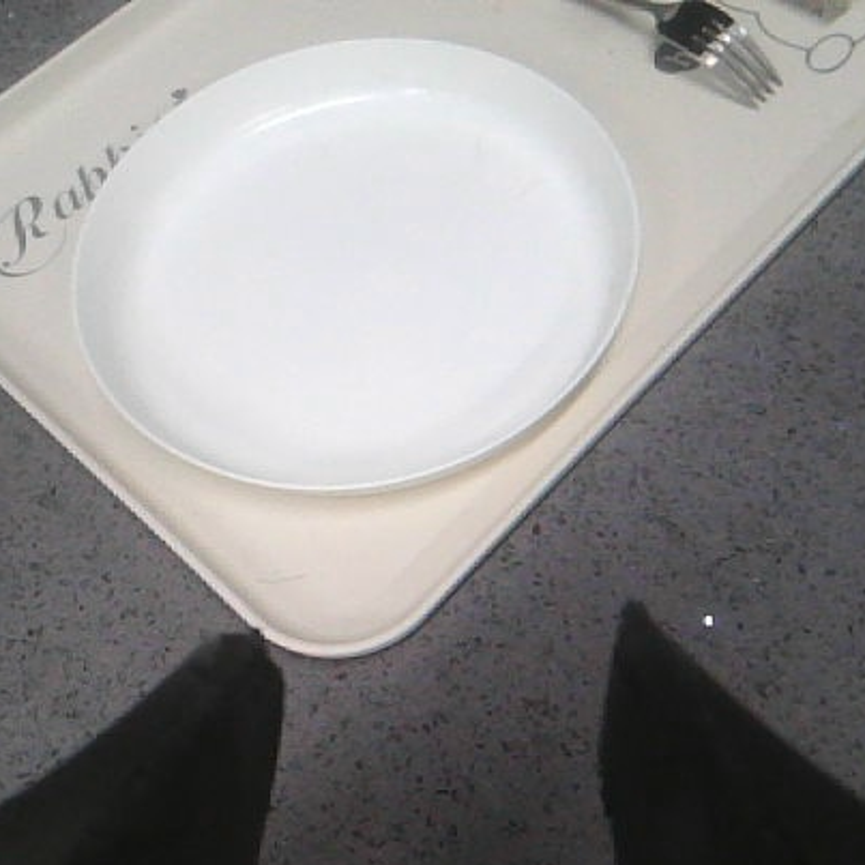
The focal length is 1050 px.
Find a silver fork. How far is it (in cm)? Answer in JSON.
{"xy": [681, 52], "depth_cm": 39.3}
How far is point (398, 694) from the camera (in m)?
0.288
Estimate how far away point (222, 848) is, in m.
0.100
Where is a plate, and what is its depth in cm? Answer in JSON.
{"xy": [357, 267], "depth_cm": 35.8}
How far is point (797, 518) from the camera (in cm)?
30.2
